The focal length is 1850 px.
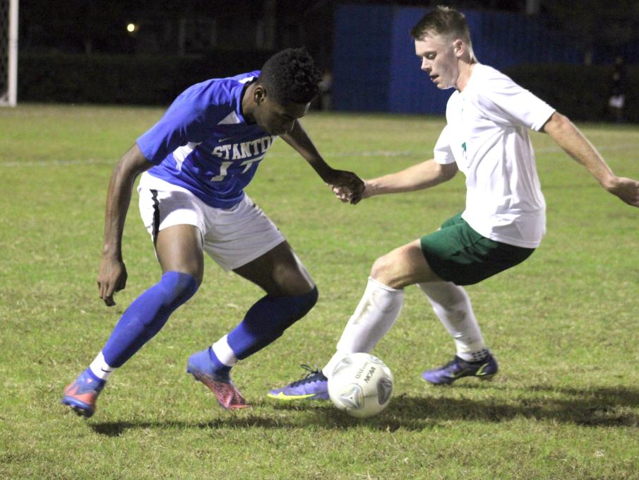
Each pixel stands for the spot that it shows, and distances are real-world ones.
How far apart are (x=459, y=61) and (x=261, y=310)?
4.82ft

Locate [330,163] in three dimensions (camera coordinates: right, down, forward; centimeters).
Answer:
(16, -116, 2810)

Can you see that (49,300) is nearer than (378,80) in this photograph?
Yes

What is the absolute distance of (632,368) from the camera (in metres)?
10.1

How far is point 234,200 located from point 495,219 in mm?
1216

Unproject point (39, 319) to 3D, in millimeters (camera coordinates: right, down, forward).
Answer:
(-1691, 477, 11158)

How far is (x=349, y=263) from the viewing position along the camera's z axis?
15075 mm

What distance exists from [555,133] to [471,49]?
96 centimetres

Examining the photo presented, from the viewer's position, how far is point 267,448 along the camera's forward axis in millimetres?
7502

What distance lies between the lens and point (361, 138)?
38034 millimetres

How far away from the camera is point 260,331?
28.2 feet

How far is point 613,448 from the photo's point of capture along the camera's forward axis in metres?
7.72

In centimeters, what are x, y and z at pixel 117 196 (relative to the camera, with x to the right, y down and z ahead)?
(-82, -18, 750)

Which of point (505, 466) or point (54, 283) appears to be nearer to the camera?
point (505, 466)

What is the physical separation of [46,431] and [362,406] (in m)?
1.35

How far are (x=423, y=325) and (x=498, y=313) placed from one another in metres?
0.85

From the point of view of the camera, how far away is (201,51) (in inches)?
2665

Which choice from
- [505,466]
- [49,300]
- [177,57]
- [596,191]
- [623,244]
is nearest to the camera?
[505,466]

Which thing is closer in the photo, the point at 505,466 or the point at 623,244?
the point at 505,466

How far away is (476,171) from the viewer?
27.2ft

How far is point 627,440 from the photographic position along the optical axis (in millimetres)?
7921

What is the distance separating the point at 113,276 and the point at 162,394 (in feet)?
4.58

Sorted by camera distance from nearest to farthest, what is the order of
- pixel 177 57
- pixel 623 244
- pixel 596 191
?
1. pixel 623 244
2. pixel 596 191
3. pixel 177 57
